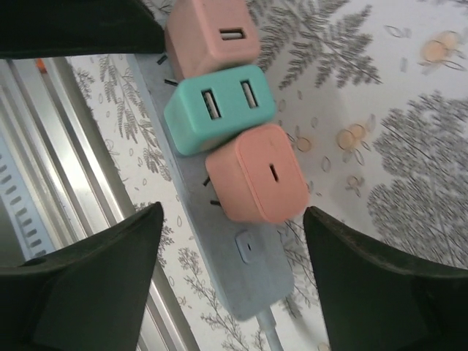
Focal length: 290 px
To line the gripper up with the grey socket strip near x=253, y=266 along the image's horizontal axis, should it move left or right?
right
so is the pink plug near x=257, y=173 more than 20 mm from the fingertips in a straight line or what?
Yep
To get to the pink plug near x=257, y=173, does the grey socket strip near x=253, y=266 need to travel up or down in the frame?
up
